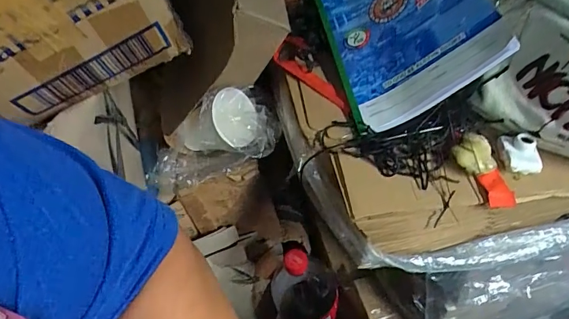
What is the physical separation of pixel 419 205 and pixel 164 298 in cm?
24.6

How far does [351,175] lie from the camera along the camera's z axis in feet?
1.89

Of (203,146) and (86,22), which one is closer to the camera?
(86,22)

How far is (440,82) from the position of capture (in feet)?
1.35

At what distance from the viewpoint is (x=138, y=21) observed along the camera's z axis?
39.7cm

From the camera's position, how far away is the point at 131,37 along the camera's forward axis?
40.9cm

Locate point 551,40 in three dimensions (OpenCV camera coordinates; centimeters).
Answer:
(23.6, -10.6, 37.4)

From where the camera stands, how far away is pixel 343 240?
0.40 meters

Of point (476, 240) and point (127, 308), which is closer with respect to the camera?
point (127, 308)

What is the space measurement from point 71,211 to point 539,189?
390 millimetres

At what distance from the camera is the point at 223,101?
1.663ft

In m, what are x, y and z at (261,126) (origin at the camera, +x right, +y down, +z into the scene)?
(-0.028, -0.041, 0.517)

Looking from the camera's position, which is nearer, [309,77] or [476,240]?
[476,240]

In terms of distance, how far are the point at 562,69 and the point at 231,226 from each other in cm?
42.7

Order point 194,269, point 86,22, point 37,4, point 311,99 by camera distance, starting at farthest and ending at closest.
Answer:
point 311,99 → point 86,22 → point 37,4 → point 194,269

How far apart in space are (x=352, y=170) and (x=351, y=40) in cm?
17.0

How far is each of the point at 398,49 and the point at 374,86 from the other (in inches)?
1.83

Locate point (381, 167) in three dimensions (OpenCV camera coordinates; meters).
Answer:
(0.093, 0.007, 0.407)

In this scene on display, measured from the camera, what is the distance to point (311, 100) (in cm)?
50.3

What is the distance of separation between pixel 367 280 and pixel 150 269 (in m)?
0.44

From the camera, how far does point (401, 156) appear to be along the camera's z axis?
0.42m

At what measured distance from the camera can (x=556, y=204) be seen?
0.40 m

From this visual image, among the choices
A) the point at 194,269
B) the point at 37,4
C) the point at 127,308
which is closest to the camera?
the point at 127,308
